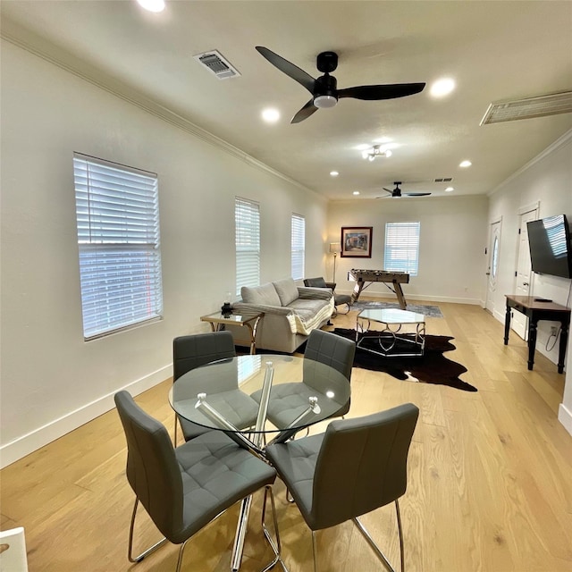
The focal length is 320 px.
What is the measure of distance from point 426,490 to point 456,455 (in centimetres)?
46

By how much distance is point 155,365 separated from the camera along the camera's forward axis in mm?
3262

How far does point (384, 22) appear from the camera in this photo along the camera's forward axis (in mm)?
1885

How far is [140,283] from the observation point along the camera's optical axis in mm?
3049

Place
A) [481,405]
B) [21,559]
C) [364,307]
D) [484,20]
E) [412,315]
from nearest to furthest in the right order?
1. [21,559]
2. [484,20]
3. [481,405]
4. [412,315]
5. [364,307]

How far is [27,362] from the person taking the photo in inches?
84.8

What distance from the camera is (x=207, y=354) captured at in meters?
2.24

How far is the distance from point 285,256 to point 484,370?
3.78 meters

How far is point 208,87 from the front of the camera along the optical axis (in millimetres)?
2654

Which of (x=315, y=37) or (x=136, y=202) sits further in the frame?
(x=136, y=202)

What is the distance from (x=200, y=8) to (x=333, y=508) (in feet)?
8.26

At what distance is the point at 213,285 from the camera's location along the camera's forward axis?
4.08 m

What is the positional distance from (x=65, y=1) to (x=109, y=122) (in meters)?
0.94

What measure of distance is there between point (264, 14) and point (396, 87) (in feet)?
2.94

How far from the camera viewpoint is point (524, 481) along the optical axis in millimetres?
1974

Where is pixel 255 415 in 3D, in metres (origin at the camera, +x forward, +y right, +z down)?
(1.81, -0.17, 0.72)

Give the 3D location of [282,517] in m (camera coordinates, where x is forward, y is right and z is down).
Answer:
(1.71, -0.02, 1.23)

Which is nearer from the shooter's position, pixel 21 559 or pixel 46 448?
pixel 21 559

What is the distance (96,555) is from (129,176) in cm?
267

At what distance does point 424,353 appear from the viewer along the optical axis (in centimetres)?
424

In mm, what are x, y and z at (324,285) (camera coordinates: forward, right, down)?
(6988, 841, -10)

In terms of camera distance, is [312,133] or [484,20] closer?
[484,20]

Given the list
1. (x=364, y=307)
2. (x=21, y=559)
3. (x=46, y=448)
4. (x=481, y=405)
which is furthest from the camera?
(x=364, y=307)
